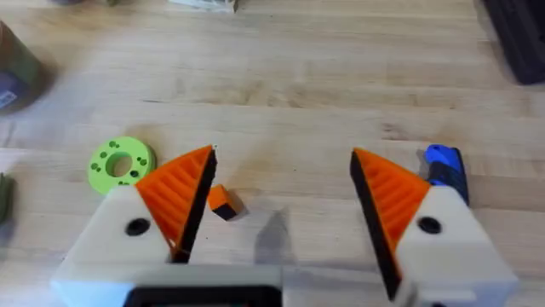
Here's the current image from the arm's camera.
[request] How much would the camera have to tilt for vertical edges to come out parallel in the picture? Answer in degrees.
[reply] 70
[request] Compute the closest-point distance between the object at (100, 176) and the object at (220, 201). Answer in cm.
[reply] 10.8
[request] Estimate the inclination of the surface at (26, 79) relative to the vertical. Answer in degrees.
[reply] 5
